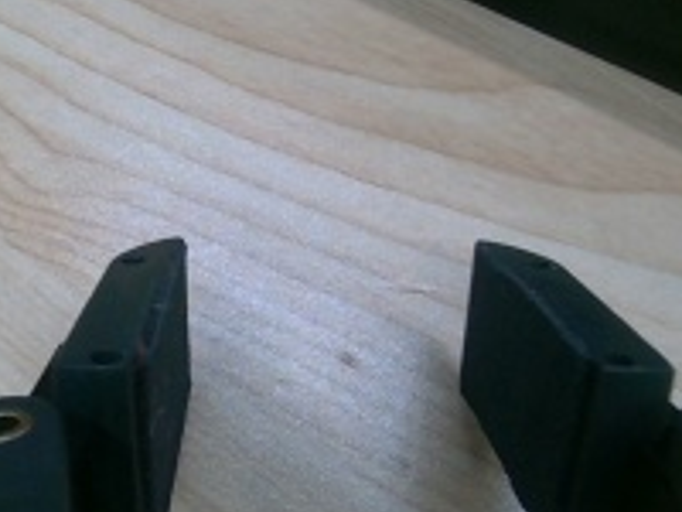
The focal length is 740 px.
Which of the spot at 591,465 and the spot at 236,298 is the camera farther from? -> the spot at 236,298
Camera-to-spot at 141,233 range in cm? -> ~12.0cm
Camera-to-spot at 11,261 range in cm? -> ~11.5cm
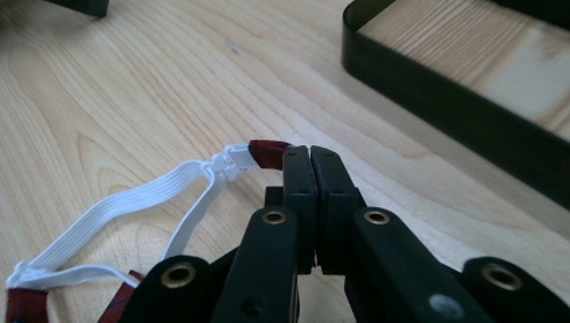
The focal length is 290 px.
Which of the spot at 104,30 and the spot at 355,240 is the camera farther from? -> the spot at 104,30
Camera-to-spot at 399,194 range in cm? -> ~13.5cm
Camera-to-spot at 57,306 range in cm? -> ~12.3cm
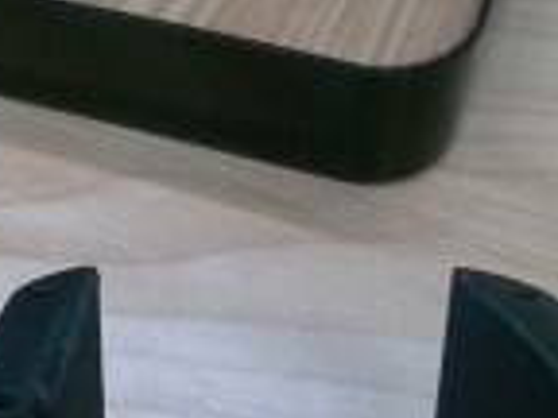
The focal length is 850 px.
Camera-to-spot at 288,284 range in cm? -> ~16.0cm
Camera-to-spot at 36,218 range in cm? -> ~17.3cm
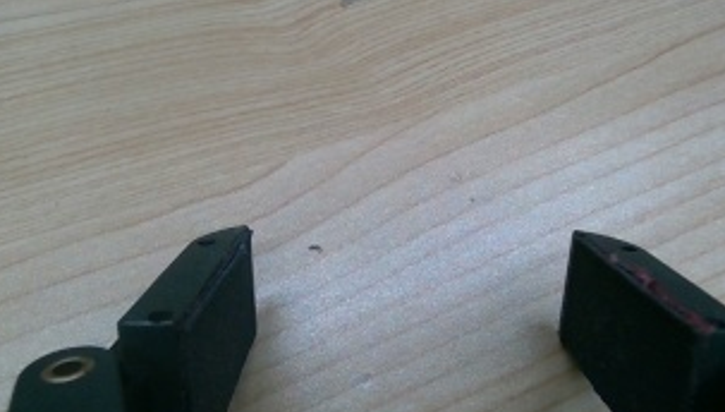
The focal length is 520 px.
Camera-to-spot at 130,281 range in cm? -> ~11.7cm
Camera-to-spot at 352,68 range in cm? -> ~15.1cm
